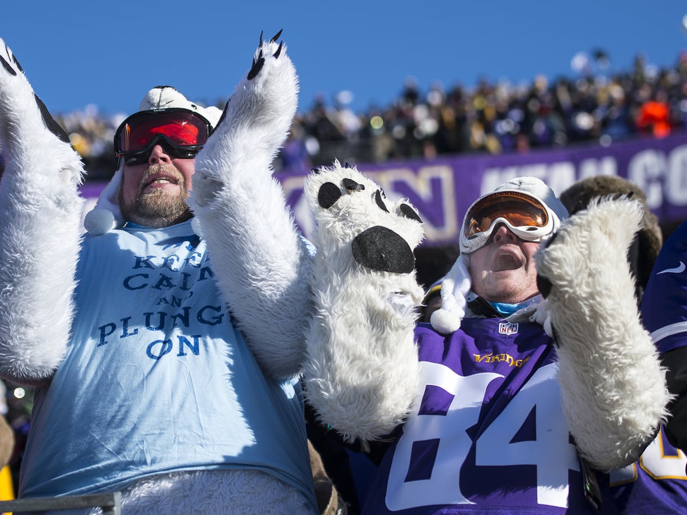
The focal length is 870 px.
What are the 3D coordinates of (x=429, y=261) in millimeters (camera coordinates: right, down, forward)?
(480, 22, 4829)

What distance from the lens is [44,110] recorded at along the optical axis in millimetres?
2287

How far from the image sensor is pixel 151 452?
6.84 ft

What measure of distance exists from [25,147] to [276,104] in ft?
2.11

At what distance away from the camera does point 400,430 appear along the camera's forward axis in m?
2.22

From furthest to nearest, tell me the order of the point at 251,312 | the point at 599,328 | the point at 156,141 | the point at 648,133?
the point at 648,133, the point at 156,141, the point at 251,312, the point at 599,328

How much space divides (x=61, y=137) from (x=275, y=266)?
66cm

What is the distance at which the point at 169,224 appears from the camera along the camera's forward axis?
2606mm

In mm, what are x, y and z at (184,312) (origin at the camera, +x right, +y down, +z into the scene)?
(-426, 148, 2309)

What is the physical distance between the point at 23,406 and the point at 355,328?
163 inches

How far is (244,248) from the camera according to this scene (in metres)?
2.22

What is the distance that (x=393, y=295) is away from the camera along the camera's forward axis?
2.13 metres

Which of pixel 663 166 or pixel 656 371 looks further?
pixel 663 166

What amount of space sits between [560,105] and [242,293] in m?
13.6

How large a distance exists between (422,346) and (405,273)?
274mm

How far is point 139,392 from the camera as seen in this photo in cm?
214

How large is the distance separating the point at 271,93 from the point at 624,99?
521 inches

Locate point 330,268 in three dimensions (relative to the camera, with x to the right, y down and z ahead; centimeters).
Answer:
(-3, 3, 219)

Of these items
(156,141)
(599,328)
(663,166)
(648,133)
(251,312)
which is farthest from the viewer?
(648,133)

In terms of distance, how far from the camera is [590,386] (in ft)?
6.32

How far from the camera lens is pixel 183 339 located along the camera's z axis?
2.24 meters

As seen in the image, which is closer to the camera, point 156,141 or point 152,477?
point 152,477

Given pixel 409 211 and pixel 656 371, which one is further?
pixel 409 211
